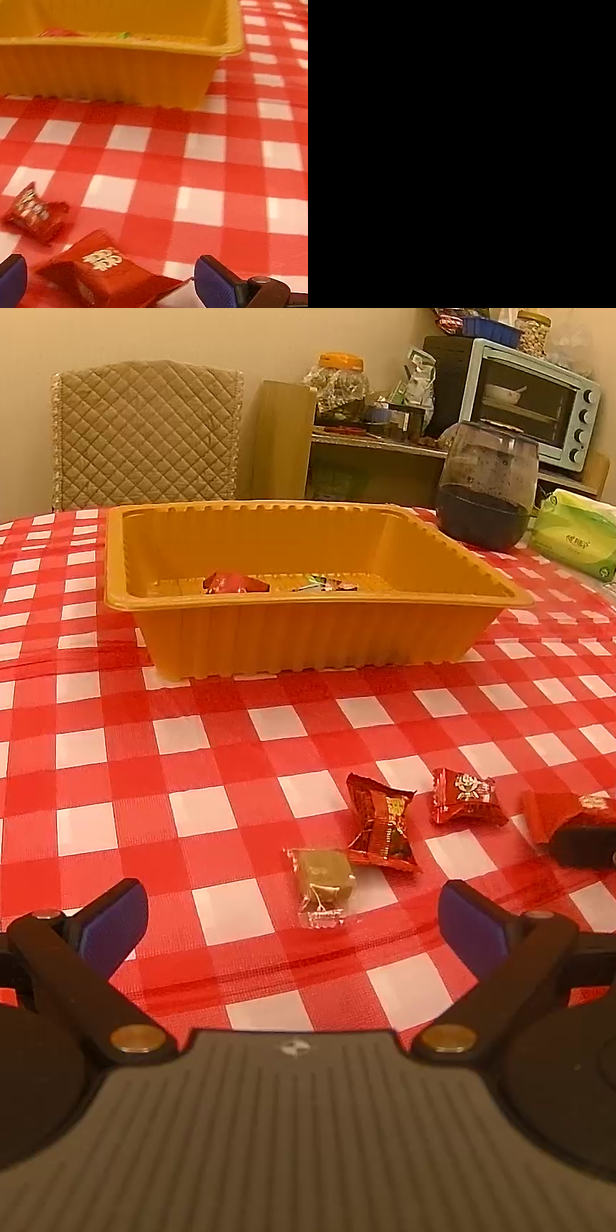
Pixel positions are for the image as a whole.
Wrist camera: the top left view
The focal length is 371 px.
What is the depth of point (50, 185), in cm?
23.9
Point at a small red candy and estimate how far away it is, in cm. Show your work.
Position in the image: (36, 212)
Edges: (25, 234), (46, 202)
Size in the image = √((46 - 25)² + (234 - 202)²) = 38 px
Actual size ≈ 2.2 cm
Depth = focal length × actual size / size in the image = 371 × 2.2 / 38 = 21.5 cm
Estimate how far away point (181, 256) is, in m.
0.19
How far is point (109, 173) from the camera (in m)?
0.24
